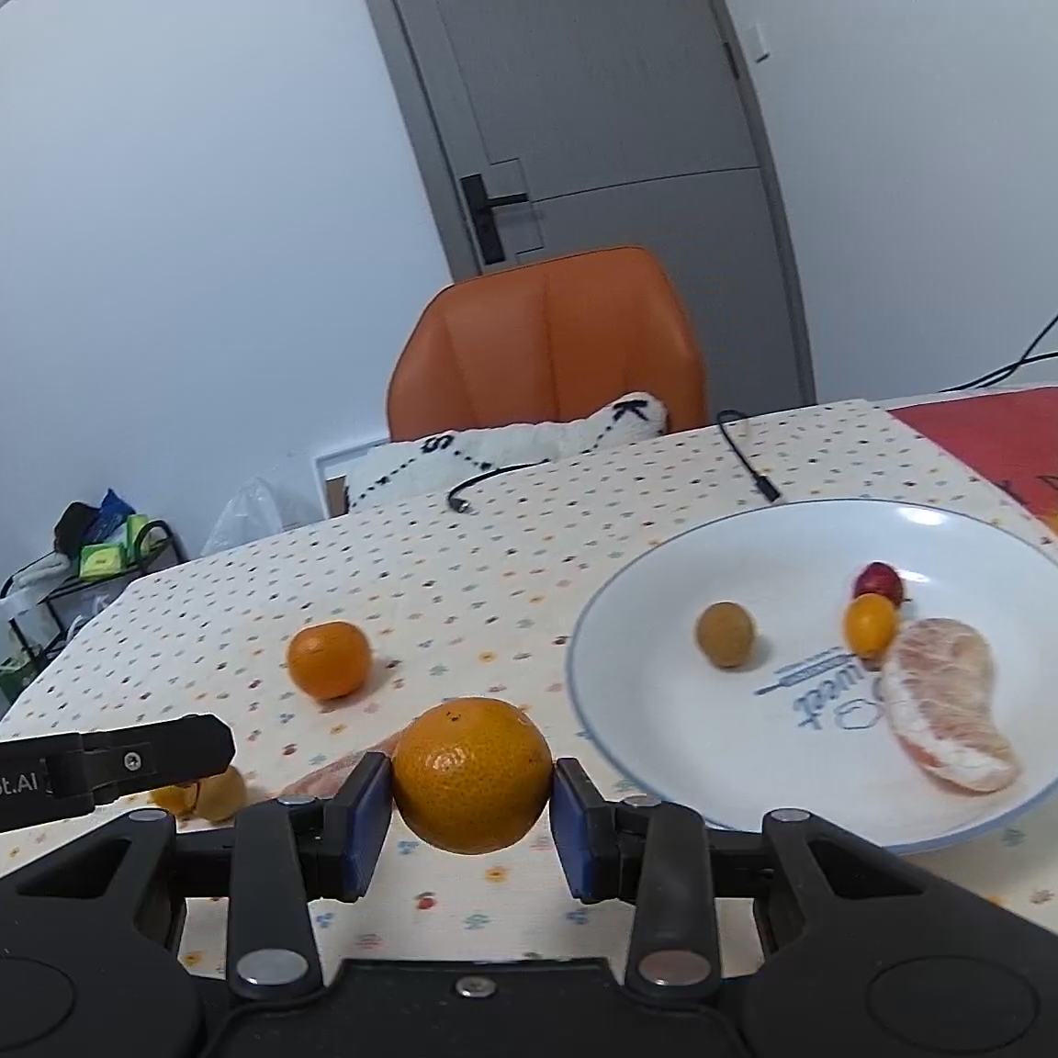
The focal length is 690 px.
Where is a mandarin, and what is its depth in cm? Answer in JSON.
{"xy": [472, 774], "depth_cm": 12.3}
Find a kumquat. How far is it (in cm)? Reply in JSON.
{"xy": [870, 624], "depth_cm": 23.6}
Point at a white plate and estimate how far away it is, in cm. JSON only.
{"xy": [603, 598], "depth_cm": 28.2}
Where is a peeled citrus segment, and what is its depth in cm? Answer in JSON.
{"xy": [952, 703], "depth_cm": 18.5}
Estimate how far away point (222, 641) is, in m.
0.446
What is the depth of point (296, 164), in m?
1.436
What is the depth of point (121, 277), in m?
1.561
